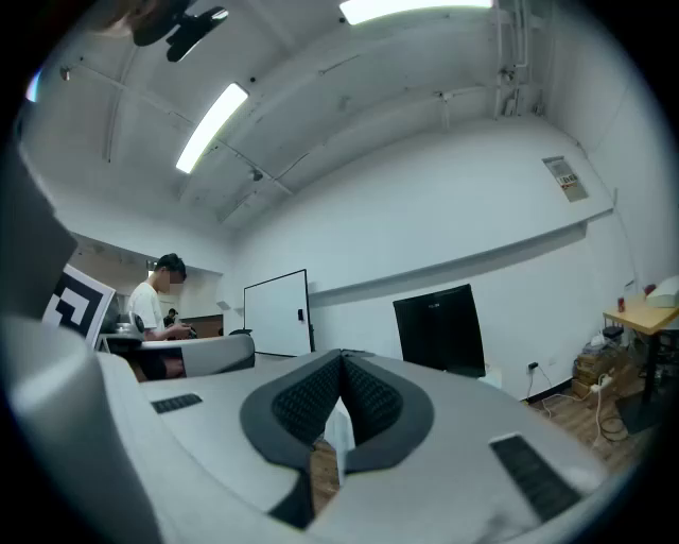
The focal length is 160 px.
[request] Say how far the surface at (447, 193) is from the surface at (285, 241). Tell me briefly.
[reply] It's about 1.97 m.
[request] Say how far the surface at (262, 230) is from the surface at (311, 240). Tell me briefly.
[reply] It's about 1.17 m.
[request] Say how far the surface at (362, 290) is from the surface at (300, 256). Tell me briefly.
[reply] It's about 0.86 m.
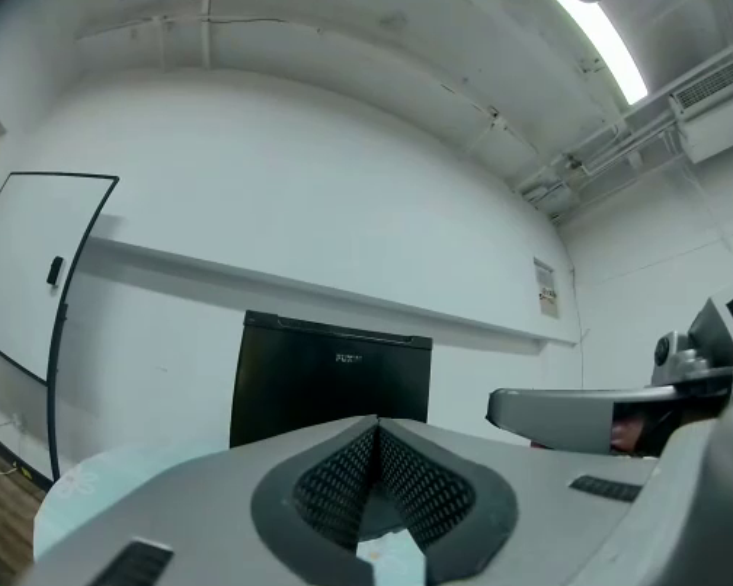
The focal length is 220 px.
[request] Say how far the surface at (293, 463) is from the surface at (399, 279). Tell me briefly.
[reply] It's about 1.08 m.
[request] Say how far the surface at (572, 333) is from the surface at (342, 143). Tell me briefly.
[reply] It's about 2.76 m.
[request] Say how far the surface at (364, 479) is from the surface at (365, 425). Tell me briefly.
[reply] It's about 0.03 m.
